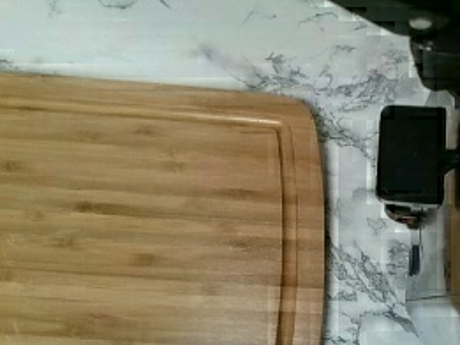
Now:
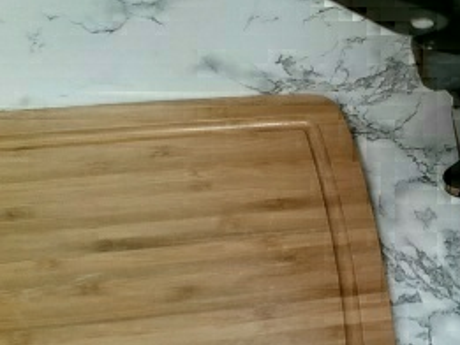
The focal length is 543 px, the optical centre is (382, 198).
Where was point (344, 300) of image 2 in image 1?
[283, 289]
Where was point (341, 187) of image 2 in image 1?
[299, 188]
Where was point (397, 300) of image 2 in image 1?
[335, 295]
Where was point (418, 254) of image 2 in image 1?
[362, 257]
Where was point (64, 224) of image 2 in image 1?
[52, 182]
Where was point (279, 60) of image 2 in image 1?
[269, 57]
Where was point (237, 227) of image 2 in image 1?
[200, 209]
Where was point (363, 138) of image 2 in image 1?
[334, 142]
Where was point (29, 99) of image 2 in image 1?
[40, 60]
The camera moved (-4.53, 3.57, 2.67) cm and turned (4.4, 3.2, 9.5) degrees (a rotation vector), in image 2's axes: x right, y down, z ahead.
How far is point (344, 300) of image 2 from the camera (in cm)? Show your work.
In image 1: (283, 289)
Lens distortion: small
With the camera's turn undone = (283, 289) rotated by (-4.4, -3.2, -9.5) degrees = (270, 352)
Parallax in x = 270 − 344 = -74 px
Pixels from centre = 270 − 382 = -112 px
Depth = (focal length × move right − pixels from centre × move ahead) ÷ parallax = (543 × (-4.53) − (-112) × 2.67) ÷ (-74) = (-2459.79 − (-299.04)) ÷ (-74) = -2160.75 ÷ (-74) = 29.2 cm
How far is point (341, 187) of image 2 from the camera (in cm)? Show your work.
In image 1: (299, 188)
Lens distortion: small
With the camera's turn undone = (299, 188) rotated by (-4.4, -3.2, -9.5) degrees = (270, 246)
Parallax in x = 270 − 341 = -71 px
Pixels from centre = 270 − 382 = -112 px
Depth = (focal length × move right − pixels from centre × move ahead) ÷ parallax = (543 × (-4.53) − (-112) × 2.67) ÷ (-71) = (-2459.79 − (-299.04)) ÷ (-71) = -2160.75 ÷ (-71) = 30.4 cm
